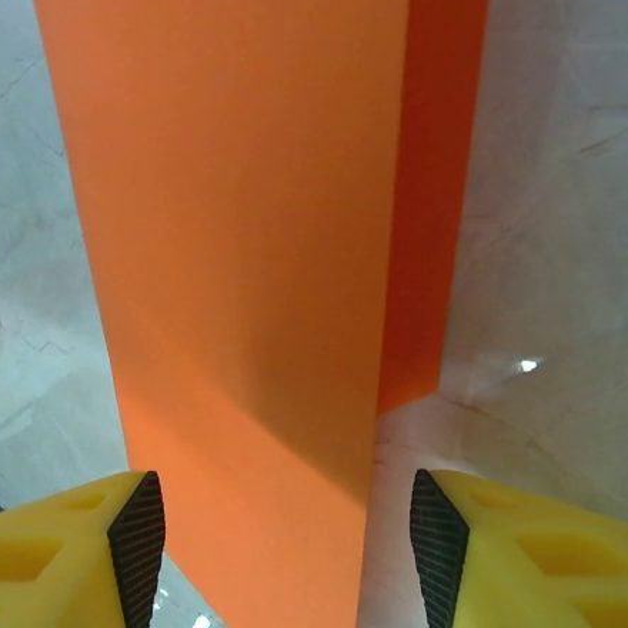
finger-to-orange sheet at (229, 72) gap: 6.8 centimetres.
